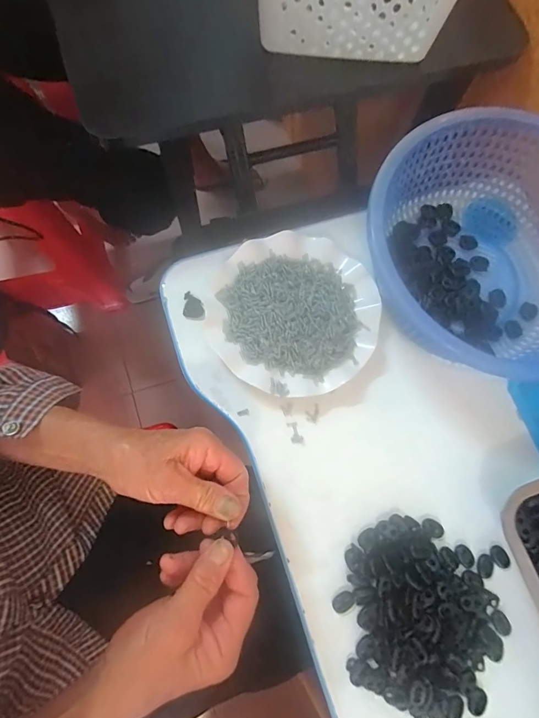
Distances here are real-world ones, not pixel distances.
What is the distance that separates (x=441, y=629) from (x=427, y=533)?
0.08 meters

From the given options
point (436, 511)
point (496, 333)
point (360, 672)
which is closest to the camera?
point (360, 672)

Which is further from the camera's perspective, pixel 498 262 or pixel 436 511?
pixel 498 262

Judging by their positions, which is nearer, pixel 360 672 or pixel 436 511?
pixel 360 672

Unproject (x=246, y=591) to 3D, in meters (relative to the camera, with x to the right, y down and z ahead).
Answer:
(-0.017, 0.173, 0.284)

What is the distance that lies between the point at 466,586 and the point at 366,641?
110 mm

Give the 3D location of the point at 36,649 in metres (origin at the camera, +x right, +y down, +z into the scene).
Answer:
(-0.203, 0.253, 0.333)

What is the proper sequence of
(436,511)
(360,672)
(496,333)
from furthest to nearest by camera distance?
1. (496,333)
2. (436,511)
3. (360,672)

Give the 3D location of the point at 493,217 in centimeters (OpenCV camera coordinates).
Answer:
(28.4, -17.9, 48.5)

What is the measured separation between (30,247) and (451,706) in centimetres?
122.1

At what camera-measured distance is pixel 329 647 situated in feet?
1.16

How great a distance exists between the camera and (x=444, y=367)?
0.43 meters

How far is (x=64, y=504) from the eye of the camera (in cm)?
40.3

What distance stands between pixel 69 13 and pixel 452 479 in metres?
0.80

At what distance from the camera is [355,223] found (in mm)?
467

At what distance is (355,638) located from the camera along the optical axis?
35.7cm

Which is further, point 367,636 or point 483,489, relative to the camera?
point 483,489

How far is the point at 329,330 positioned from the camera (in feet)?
1.28

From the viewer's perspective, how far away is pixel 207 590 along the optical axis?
26.5cm

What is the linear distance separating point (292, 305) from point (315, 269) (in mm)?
65

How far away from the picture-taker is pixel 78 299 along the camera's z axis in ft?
3.28

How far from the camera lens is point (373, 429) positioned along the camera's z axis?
1.355 ft

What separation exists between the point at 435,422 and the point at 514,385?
0.10m
